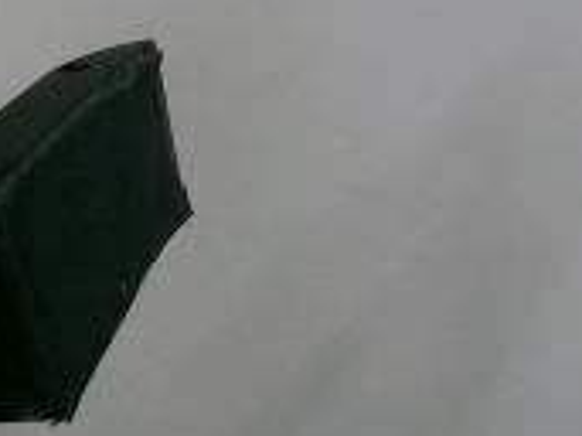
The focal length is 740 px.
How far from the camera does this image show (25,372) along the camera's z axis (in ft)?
0.28

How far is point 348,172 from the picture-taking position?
181 millimetres

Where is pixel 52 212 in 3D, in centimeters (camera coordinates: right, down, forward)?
(-2.5, -0.1, 8.6)

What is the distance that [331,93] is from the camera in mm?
189

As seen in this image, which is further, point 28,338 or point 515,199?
point 515,199

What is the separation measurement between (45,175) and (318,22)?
126 millimetres

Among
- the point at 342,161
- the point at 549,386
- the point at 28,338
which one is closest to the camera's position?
the point at 28,338

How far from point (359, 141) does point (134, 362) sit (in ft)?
0.23

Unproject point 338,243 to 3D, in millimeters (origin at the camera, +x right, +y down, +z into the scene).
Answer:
(12, 6, 175)

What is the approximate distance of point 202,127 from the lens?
7.44 inches

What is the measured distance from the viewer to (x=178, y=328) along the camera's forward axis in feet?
0.56

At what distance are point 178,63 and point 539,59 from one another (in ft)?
0.31

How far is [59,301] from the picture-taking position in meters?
0.09

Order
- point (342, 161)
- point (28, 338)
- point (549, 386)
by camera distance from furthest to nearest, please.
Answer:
point (342, 161) → point (549, 386) → point (28, 338)

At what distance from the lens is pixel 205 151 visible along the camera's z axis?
187 millimetres

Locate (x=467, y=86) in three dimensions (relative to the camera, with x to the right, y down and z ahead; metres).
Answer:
(0.046, -0.034, 0.186)

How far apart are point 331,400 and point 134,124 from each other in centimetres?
8.5

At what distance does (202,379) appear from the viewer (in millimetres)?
168

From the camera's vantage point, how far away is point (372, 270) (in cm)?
17.2

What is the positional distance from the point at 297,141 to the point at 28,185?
10.9 centimetres

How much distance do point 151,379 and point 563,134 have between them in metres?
0.11

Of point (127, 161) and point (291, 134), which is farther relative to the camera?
point (291, 134)

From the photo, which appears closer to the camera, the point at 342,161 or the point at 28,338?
the point at 28,338
